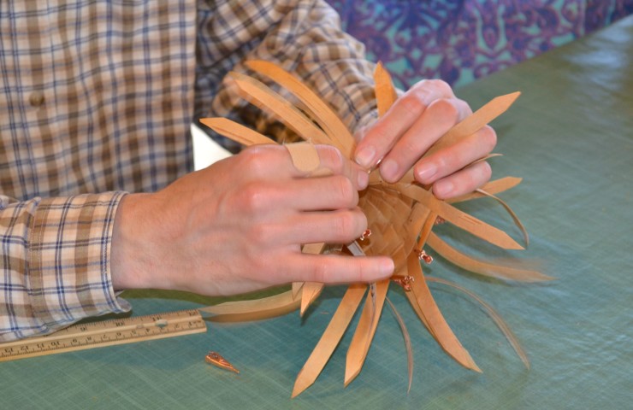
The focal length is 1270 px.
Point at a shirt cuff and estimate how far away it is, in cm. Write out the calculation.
Location: (72, 260)
Edges: (63, 325), (80, 196)
Size in the image = sqrt((80 - 63)**2 + (325 - 196)**2) = 130 px
Physical size ~ 8.2 cm
Depth = focal length * physical size / size in the image = 1270 * 8.2 / 130 = 80.1 cm
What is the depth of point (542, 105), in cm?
110.3
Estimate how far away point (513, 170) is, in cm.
99.4
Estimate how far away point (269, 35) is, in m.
1.089
